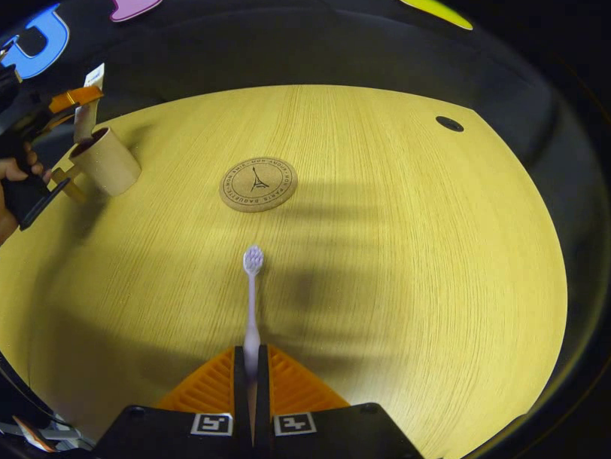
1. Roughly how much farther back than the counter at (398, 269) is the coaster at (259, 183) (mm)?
63 millimeters.
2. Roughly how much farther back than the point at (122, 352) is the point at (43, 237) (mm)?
89 millimeters.
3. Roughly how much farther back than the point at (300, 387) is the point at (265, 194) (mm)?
171 millimeters.
